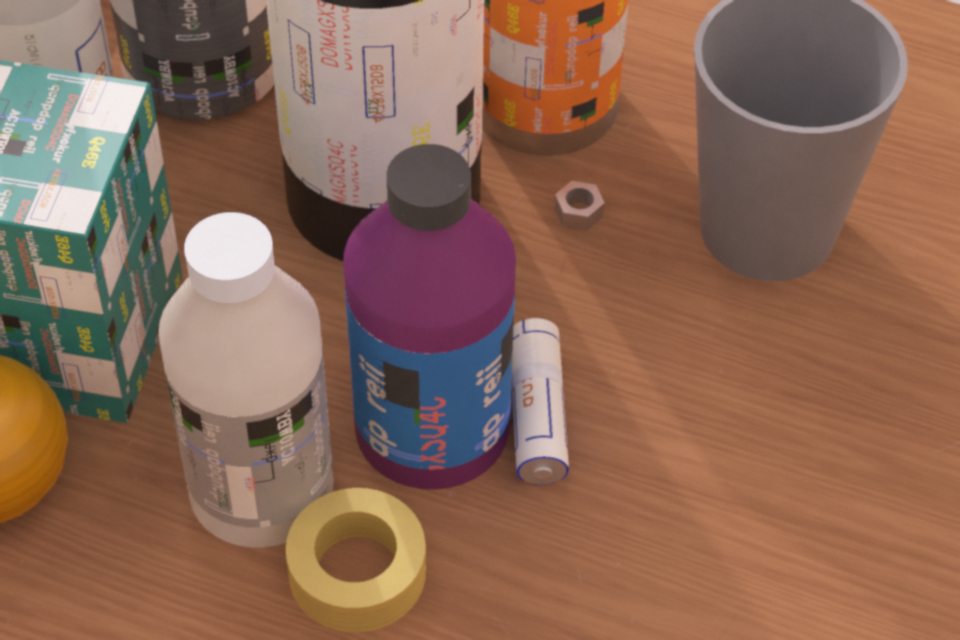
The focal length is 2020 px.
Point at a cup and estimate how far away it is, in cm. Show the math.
Location: (777, 170)
Edge pixels: (697, 140), (879, 140)
Span in the image = 879 - 697 = 182 px
Physical span: about 7.5 cm
Depth = focal length * physical span / span in the image = 2020 * 7.5 / 182 = 83.2 cm
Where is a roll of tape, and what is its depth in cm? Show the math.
Location: (351, 522)
Edge pixels: (287, 560), (425, 560)
Span in the image = 425 - 287 = 138 px
Physical span: about 5.3 cm
Depth = focal length * physical span / span in the image = 2020 * 5.3 / 138 = 77.6 cm
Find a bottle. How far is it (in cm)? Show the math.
Location: (246, 385)
Edge pixels: (168, 387), (324, 372)
Span in the image = sqrt((324 - 168)^2 + (387 - 372)^2) = 157 px
Physical span: about 5.7 cm
Depth = focal length * physical span / span in the image = 2020 * 5.7 / 157 = 73.3 cm
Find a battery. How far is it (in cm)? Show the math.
Location: (538, 403)
Edge pixels: (513, 403), (563, 400)
Span in the image = sqrt((563 - 513)^2 + (403 - 400)^2) = 50 px
Physical span: about 2.0 cm
Depth = focal length * physical span / span in the image = 2020 * 2.0 / 50 = 80.8 cm
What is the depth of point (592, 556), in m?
0.799
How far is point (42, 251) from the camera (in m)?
0.753
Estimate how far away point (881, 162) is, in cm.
92.9
